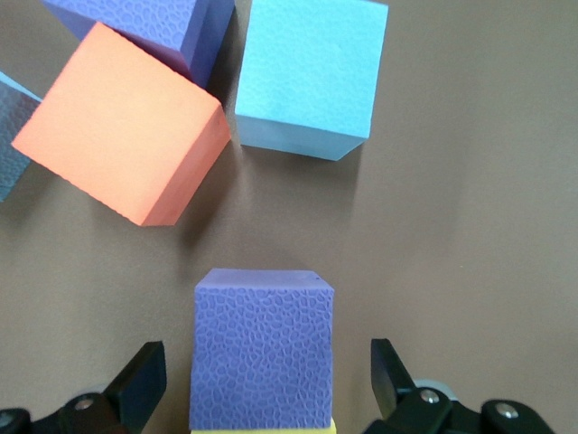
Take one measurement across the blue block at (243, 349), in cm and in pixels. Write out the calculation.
Actual span ≈ 5.6 cm
Edge pixels: (194, 349), (331, 351)
Span in pixels = √((331 - 194)² + (351 - 349)²) = 137 px
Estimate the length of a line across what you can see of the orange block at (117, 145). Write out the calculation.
Actual span ≈ 6.0 cm
Edge pixels: (87, 192), (168, 69)
Span in pixels = √((168 - 87)² + (192 - 69)²) = 147 px
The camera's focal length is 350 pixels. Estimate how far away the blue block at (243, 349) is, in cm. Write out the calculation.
Depth = focal length × actual span / span in pixels = 350 × 5.6 / 137 = 14.3 cm
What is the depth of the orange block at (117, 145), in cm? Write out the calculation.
Depth = focal length × actual span / span in pixels = 350 × 6.0 / 147 = 14.3 cm
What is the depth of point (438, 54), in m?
0.216
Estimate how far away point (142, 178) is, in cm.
14.3
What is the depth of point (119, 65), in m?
0.142
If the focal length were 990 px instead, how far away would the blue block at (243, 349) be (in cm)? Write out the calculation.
Depth = focal length × actual span / span in pixels = 990 × 5.6 / 137 = 40.5 cm
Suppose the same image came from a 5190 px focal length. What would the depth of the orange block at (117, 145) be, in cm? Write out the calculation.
Depth = focal length × actual span / span in pixels = 5190 × 6.0 / 147 = 211.8 cm
